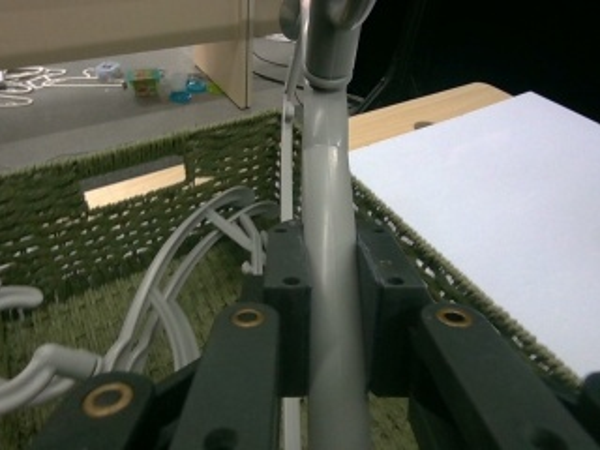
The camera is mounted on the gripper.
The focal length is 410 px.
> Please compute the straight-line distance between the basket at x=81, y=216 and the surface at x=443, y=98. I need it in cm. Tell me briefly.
Between the basket at x=81, y=216 and the surface at x=443, y=98, the distance is 63.1 centimeters.
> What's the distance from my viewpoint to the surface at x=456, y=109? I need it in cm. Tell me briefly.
From the viewpoint of this photo, the surface at x=456, y=109 is 69.8 centimeters away.
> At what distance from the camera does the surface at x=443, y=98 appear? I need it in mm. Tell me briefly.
The camera is separated from the surface at x=443, y=98 by 725 millimeters.
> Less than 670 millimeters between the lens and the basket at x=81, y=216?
Yes.
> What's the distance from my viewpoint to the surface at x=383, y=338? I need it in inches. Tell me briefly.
In camera coordinates, the surface at x=383, y=338 has a depth of 3.2 inches.
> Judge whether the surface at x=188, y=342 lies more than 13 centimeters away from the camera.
Yes.
